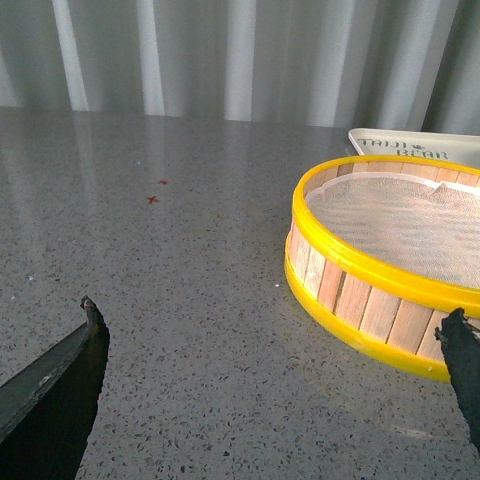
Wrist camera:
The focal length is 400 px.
<question>How big is the gap between the gripper tips and the steamer basket seen at (x=397, y=284)?</question>
<answer>14.9 cm</answer>
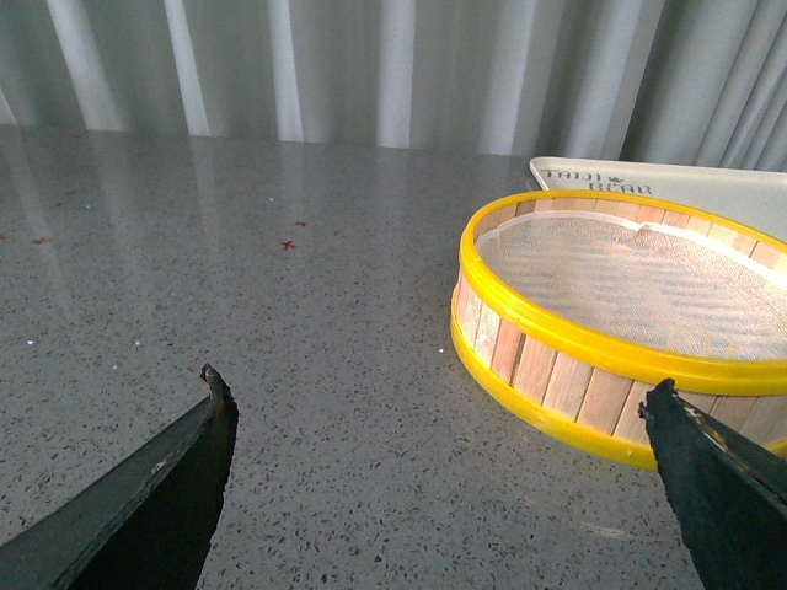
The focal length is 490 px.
<question>How big is the gap between the gripper tips and the basket seen at (x=615, y=320)?</question>
<answer>24.2 cm</answer>
